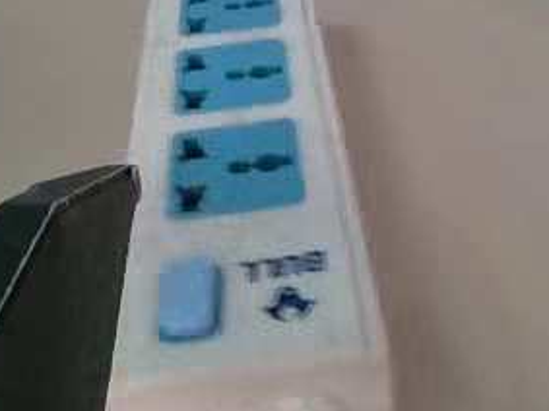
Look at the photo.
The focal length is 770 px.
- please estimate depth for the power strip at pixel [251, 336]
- About 6 inches.
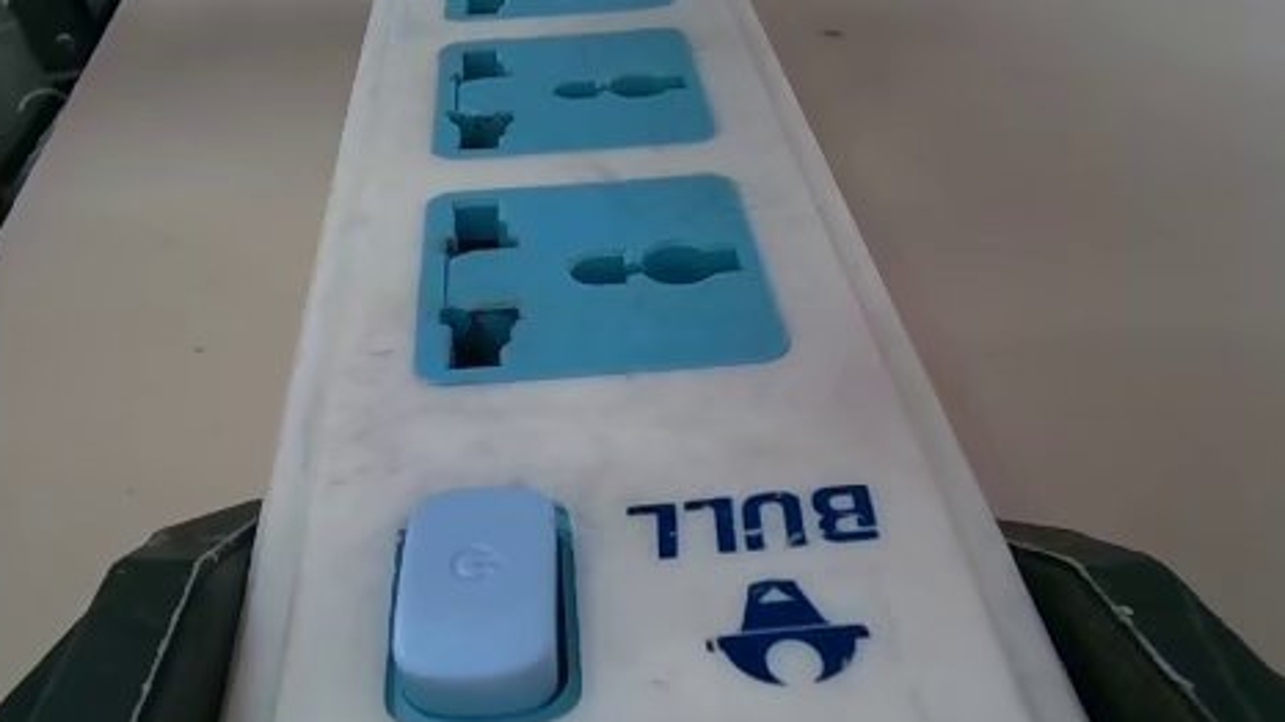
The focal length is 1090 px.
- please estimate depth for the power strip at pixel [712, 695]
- About 3 inches.
